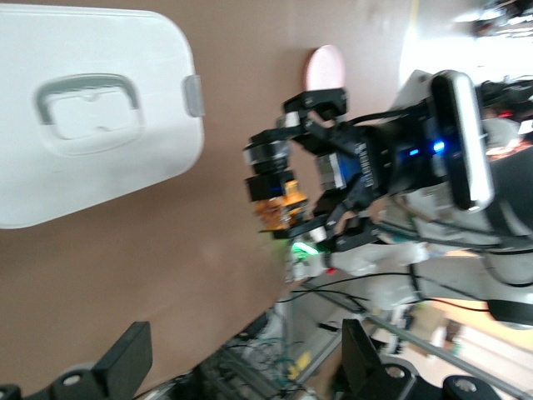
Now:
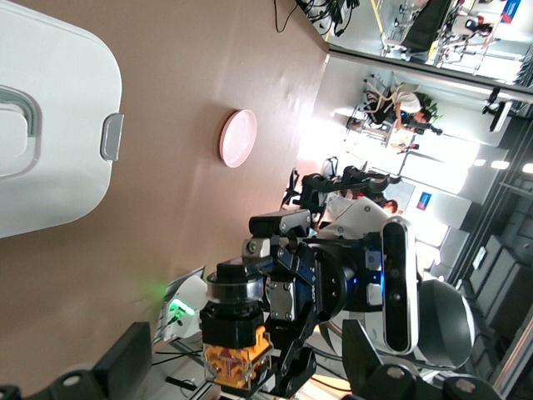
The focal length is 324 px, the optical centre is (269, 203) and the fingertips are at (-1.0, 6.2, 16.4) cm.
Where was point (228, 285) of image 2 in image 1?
[258, 147]
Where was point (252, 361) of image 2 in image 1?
[285, 207]
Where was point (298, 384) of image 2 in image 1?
[352, 243]
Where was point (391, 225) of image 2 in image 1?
[438, 81]
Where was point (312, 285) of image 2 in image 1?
[360, 158]
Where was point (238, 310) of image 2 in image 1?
[269, 167]
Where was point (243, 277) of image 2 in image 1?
[267, 139]
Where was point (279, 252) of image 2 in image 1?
[307, 123]
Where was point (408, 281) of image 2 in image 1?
[465, 133]
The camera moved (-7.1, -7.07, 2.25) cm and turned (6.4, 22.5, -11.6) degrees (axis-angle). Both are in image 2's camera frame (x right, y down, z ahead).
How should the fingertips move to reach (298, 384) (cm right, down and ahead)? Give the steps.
Match in image 1: (352, 243)
Lens distortion: small
Corrected for the turn = (352, 243) rotated by (-6.4, -22.5, 11.6) degrees = (210, 283)
Parallax in y = 283 - 384 = -101 px
Pixels from centre = 283 - 203 = 80 px
Depth = (focal length × move down - pixels from centre × move ahead) / parallax = (324 × (-7.07) - 80 × 2.25) / (-101) = (-2290.68 - 180) / (-101) = -2470.68 / (-101) = 24.5 cm
Right of the camera = (x - centre x) × depth / focal length = (298 - 269) × 24.5 / 324 = 2.2 cm
Down from the camera = (y - centre y) × depth / focal length = (384 - 203) × 24.5 / 324 = 13.7 cm
Offset = (right, down, depth) - fingertips = (2.2, 13.7, 24.5) - (-1.0, 6.2, 16.4) = (3.2, 7.5, 8.1) cm
Is that point where the fingertips would close? no
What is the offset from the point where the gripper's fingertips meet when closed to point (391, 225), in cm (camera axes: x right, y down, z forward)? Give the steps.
Match in image 1: (438, 81)
Lens distortion: small
Corrected for the turn = (438, 81) rotated by (-6.4, -22.5, 11.6) degrees = (310, 152)
Parallax in x = 310 - 391 = -81 px
Pixels from centre = 310 - 269 = 41 px
Depth = (focal length × move right - pixels from centre × move ahead) / parallax = (324 × (-7.1) - 41 × 2.25) / (-81) = (-2300.4 - 92.25) / (-81) = -2392.65 / (-81) = 29.5 cm
Right of the camera = (x - centre x) × depth / focal length = (391 - 269) × 29.5 / 324 = 11.1 cm
Down from the camera = (y - centre y) × depth / focal length = (225 - 203) × 29.5 / 324 = 2.0 cm
Offset = (right, down, depth) - fingertips = (11.1, 2.0, 29.5) - (-1.0, 6.2, 16.4) = (12.1, -4.2, 13.1) cm
Is that point where the fingertips would close? no
